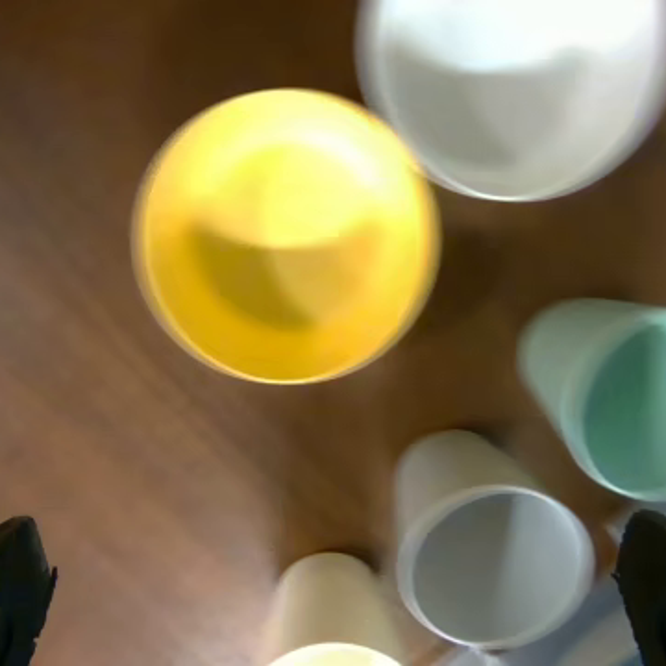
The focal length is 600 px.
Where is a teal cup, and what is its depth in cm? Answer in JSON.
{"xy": [644, 376], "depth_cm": 26.4}
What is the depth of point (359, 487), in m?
0.329
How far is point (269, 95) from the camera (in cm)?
23.4
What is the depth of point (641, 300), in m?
0.316
